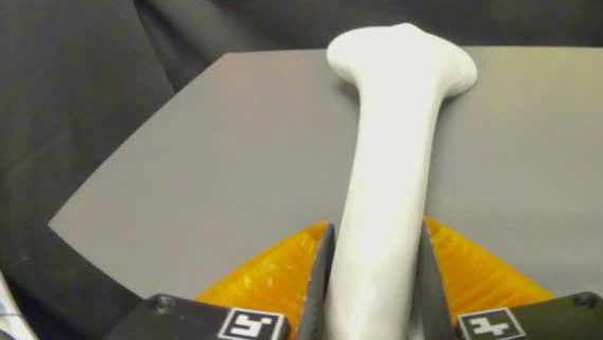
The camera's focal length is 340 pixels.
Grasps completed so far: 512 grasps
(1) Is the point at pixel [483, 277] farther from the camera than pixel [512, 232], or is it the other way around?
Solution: pixel [512, 232]
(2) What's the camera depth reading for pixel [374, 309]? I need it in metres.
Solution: 0.113
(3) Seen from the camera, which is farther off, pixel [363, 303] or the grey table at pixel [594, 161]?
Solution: grey table at pixel [594, 161]
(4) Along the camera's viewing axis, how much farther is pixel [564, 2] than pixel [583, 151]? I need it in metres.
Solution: 0.226
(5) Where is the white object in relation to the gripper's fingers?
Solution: Between the two fingers
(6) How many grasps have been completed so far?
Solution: 512 grasps
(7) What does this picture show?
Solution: A gripper with orange and black fingers is around a smooth white object with a flared end, in front of a flat grey surface and dark fabric.
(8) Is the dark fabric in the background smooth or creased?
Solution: The dark fabric is creased.
